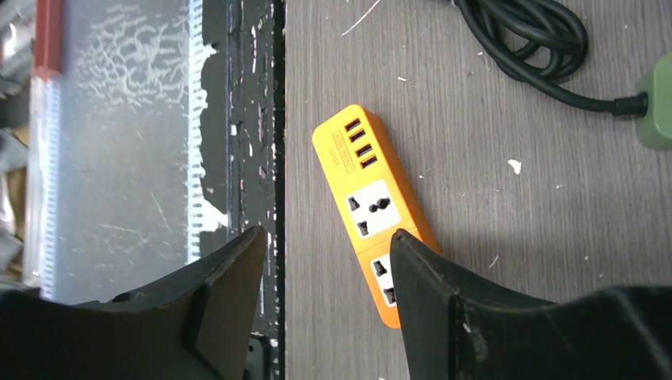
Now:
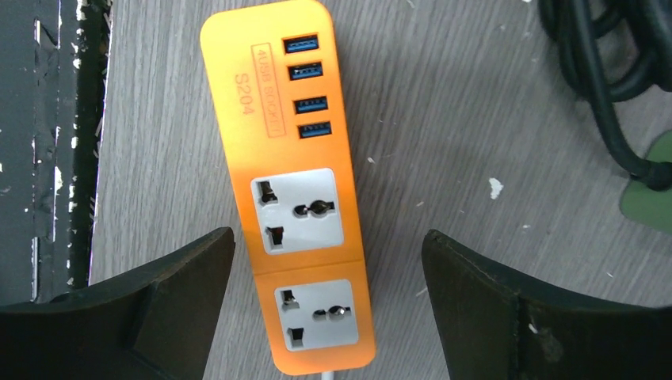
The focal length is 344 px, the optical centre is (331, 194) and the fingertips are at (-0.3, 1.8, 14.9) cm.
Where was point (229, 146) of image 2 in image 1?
[331, 184]
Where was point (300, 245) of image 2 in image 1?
[377, 229]
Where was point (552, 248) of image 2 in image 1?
[596, 198]
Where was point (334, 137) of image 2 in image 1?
[379, 161]
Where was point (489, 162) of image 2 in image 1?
[502, 151]
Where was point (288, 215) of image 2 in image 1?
[367, 212]
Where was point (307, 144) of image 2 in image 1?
[367, 170]
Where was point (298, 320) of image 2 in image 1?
[388, 282]
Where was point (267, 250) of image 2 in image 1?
[360, 237]
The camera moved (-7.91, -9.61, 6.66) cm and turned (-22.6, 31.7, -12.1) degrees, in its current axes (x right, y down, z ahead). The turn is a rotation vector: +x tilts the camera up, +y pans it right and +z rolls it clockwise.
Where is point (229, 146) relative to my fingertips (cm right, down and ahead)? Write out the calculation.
Same point in image 1: (331, 184)
Lens distortion: small
Without the rotation = (331, 184) rotated by (22.6, -31.7, 12.1) degrees = (126, -5)
Disparity in y = -5 - 146 = -151 px
Pixels from centre = -5 - 194 = -199 px
Depth = (focal length · move down - pixels from centre · move ahead) / disparity = (344 · (-9.61) - (-199) · 6.66) / (-151) = (-3305.84 - (-1325.34)) / (-151) = -1980.5 / (-151) = 13.1 cm
Right of the camera = (x - centre x) · depth / focal length = (229 - 331) · 13.1 / 344 = -3.9 cm
Down from the camera = (y - centre y) · depth / focal length = (146 - 194) · 13.1 / 344 = -1.8 cm
From the fingertips = (right, down, depth) - fingertips = (-3.9, -1.8, 13.1) - (-0.3, 1.8, 14.9) = (-3.6, -3.6, -1.8) cm
Would closing now pinch that exact spot? no
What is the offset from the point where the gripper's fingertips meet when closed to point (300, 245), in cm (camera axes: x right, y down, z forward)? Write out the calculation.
Same point in image 1: (377, 229)
Lens distortion: small
Without the rotation = (377, 229) rotated by (22.6, -31.7, 12.1) degrees = (180, 72)
Disparity in y = 72 - 245 = -173 px
Pixels from centre = 72 - 194 = -122 px
Depth = (focal length · move down - pixels from centre · move ahead) / disparity = (344 · (-9.61) - (-122) · 6.66) / (-173) = (-3305.84 - (-812.52)) / (-173) = -2493.32 / (-173) = 14.4 cm
Right of the camera = (x - centre x) · depth / focal length = (300 - 331) · 14.4 / 344 = -1.3 cm
Down from the camera = (y - centre y) · depth / focal length = (245 - 194) · 14.4 / 344 = 2.1 cm
From the fingertips = (right, down, depth) - fingertips = (-1.3, 2.1, 14.4) - (-0.3, 1.8, 14.9) = (-1.0, 0.3, -0.5) cm
Would closing now pinch that exact spot? yes
